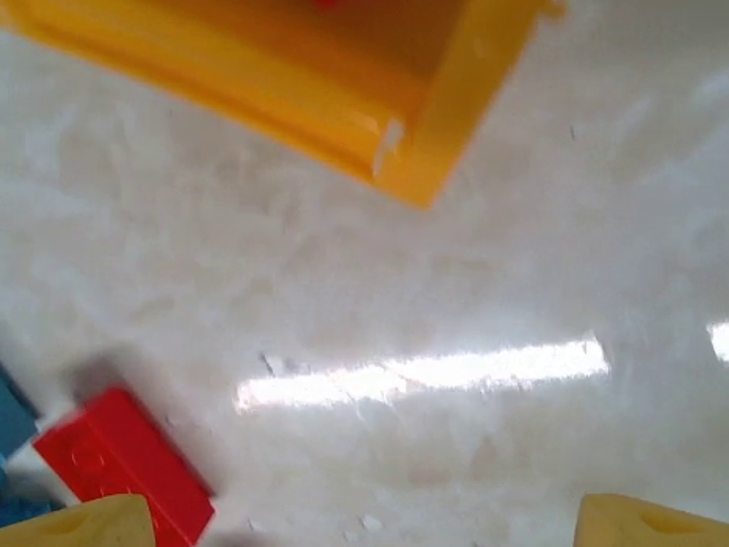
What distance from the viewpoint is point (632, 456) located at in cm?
19.3

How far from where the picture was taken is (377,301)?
0.19 metres

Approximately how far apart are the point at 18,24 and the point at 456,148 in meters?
0.11

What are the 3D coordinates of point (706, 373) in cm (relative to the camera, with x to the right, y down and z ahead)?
(9.9, 2.9, 17.8)

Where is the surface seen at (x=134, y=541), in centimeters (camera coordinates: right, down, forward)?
(-3.3, 3.8, 8.5)

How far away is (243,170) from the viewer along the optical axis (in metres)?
0.19

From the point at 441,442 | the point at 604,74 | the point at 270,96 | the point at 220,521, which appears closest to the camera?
the point at 270,96

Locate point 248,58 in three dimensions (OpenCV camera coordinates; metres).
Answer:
(-0.024, -0.045, 0.129)

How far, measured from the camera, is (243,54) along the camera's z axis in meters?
0.13

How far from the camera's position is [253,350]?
0.21 m

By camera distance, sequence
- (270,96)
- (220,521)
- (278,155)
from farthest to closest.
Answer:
(220,521) → (278,155) → (270,96)

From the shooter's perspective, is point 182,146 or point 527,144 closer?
point 527,144

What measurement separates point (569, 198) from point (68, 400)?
0.652 ft

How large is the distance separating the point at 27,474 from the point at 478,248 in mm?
217

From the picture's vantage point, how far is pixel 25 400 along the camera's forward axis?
24.4cm

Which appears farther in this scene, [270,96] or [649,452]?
[649,452]

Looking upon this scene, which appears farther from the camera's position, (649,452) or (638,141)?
(649,452)

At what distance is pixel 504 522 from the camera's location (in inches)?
8.42

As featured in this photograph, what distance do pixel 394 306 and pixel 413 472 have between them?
64mm

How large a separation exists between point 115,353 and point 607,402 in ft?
0.56

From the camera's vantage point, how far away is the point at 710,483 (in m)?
0.19

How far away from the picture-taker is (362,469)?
0.22 m

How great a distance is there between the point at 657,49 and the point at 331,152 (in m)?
0.08
